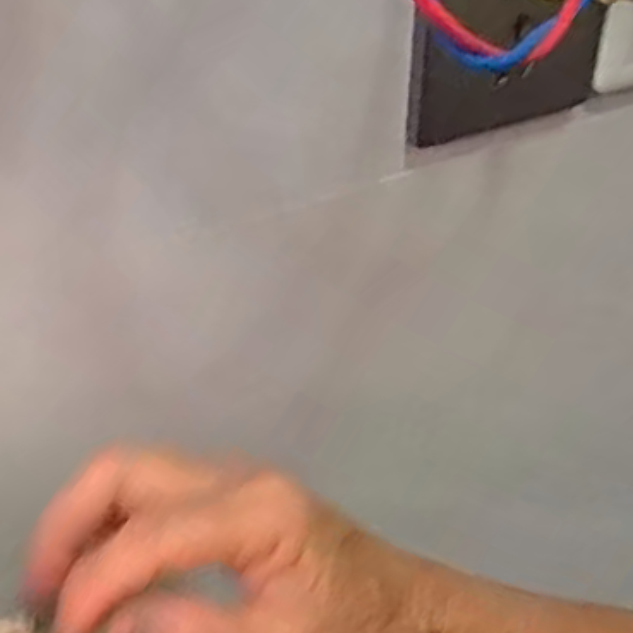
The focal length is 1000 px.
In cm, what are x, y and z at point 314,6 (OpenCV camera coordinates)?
(-0.1, -10.1, 34.0)

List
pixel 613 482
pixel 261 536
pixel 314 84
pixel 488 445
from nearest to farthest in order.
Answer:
pixel 261 536 → pixel 314 84 → pixel 488 445 → pixel 613 482

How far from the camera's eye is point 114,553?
11.43 inches

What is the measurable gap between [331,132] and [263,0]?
61 millimetres

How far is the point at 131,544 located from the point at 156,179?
12.8 cm

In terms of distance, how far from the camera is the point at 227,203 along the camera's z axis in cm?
36.5

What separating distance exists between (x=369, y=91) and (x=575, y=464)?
31.0 cm

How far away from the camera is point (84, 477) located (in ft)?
0.992

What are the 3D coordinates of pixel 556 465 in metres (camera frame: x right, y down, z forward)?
(0.141, 0.088, 0.587)

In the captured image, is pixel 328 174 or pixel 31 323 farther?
pixel 328 174

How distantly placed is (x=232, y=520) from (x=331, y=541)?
3.4 centimetres

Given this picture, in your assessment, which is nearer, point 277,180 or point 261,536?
point 261,536

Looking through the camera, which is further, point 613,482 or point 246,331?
point 613,482

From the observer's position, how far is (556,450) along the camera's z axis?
22.93 inches

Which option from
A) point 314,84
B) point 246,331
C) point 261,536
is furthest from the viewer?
point 246,331

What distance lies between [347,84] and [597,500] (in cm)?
35.3

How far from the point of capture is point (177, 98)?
337 mm

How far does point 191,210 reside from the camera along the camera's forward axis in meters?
0.360

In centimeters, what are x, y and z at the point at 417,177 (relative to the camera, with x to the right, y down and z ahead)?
(4.0, -5.5, 40.8)

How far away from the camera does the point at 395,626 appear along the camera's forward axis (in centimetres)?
31.6

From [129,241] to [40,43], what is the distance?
0.073m

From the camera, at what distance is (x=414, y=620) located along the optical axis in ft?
1.055

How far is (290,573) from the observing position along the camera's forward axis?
299 millimetres
